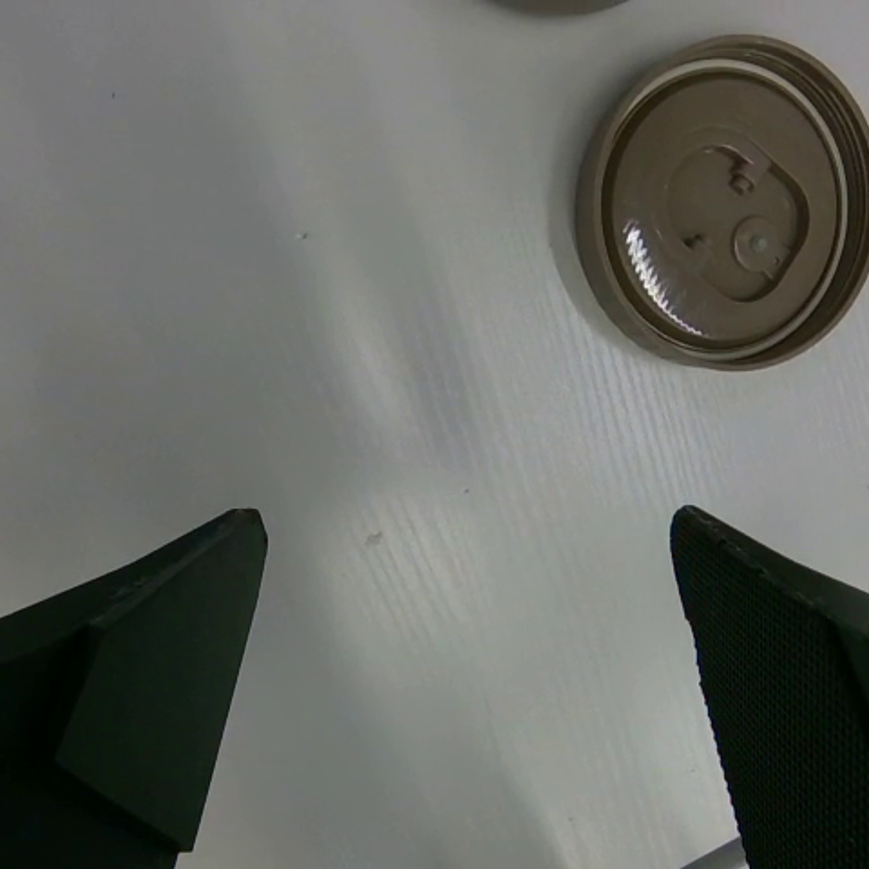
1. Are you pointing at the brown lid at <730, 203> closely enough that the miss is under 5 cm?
no
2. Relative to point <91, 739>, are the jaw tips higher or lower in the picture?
higher
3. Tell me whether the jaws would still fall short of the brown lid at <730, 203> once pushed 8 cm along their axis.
yes
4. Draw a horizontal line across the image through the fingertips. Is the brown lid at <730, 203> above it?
yes
